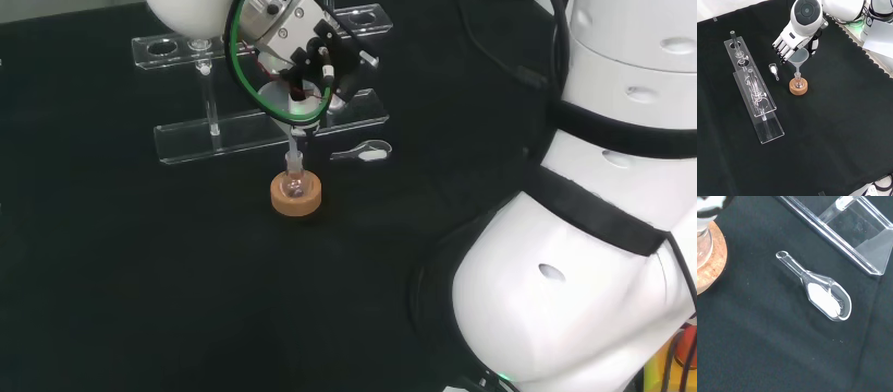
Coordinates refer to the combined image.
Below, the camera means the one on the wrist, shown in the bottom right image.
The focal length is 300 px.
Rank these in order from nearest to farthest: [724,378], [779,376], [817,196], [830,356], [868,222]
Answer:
1. [724,378]
2. [779,376]
3. [830,356]
4. [817,196]
5. [868,222]

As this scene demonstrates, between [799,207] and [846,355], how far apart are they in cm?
18.6

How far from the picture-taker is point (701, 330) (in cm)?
26.2

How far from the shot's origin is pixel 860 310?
0.373 metres

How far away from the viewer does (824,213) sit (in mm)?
384

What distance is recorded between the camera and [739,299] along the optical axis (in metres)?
0.290

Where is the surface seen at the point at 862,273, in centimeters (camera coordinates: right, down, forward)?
(8.9, -2.8, 39.4)

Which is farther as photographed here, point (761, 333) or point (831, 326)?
point (831, 326)

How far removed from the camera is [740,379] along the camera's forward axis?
26.8cm

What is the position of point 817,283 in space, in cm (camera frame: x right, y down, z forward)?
(2.4, -1.1, 32.8)

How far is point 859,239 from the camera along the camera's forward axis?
1.327ft

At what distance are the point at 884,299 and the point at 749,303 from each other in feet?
0.647

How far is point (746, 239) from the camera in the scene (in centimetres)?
31.5

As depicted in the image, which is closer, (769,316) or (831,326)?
(769,316)

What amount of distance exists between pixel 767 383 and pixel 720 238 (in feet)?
0.463

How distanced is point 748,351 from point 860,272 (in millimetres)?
192

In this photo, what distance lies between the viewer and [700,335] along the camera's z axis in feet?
0.854
